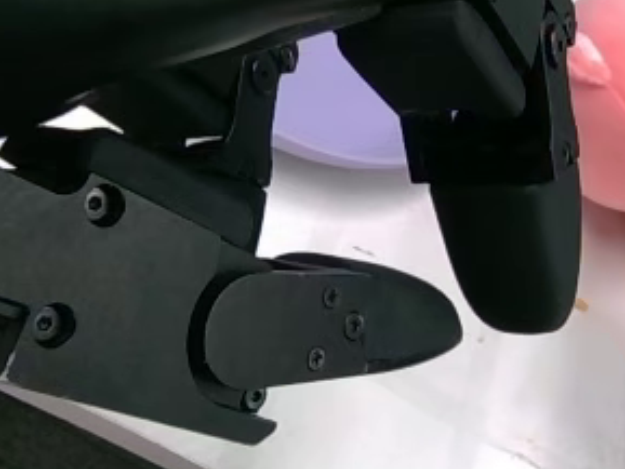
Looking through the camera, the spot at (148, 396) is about 104 millimetres away.
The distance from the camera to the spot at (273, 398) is 310 millimetres.
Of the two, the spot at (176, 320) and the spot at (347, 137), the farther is the spot at (347, 137).
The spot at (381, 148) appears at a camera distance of 393 millimetres.
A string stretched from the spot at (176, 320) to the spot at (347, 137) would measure 289 millimetres.
